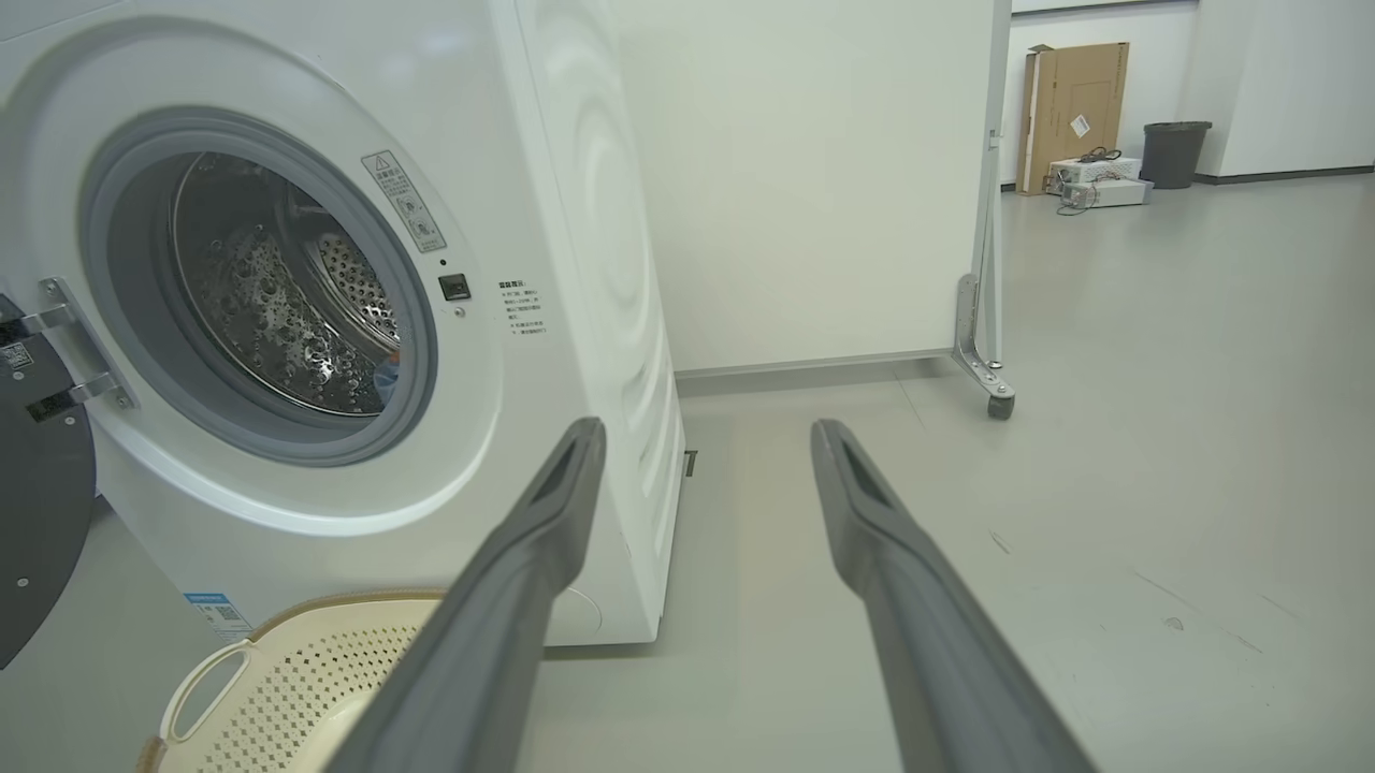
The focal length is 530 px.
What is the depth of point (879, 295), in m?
0.96
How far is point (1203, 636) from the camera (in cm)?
51.2
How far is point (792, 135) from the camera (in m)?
0.85
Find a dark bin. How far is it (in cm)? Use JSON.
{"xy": [1172, 137], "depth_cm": 219.2}
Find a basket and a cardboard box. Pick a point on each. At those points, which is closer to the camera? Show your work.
Basket: at (327, 647), depth ≈ 57.5 cm
Cardboard box: at (1076, 76), depth ≈ 232.3 cm
Comparison: 57.5 < 232.3
Closer to the camera: basket
